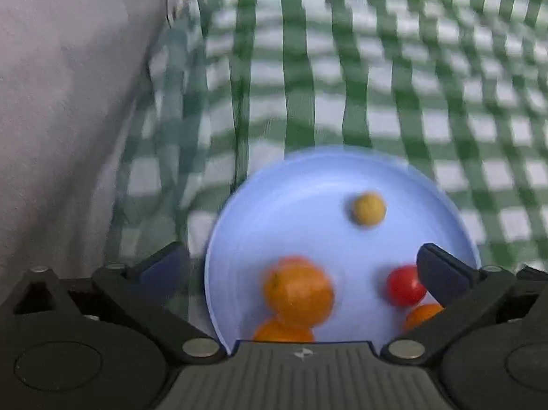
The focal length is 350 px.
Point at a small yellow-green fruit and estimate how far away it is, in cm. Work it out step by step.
Location: (368, 209)
Edges: (352, 209), (386, 209)
Apparent size = 386 - 352 = 34 px
Real size ≈ 2.5 cm
Distance from the camera = focal length · real size / apparent size = 350 · 2.5 / 34 = 25.7 cm
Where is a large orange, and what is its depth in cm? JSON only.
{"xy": [298, 290], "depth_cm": 18.9}
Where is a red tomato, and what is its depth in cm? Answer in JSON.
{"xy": [405, 292], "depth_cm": 21.6}
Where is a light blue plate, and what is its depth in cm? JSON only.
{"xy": [293, 207], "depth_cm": 25.5}
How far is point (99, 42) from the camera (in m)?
0.211
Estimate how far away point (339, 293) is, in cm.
22.7
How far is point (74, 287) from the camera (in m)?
0.079
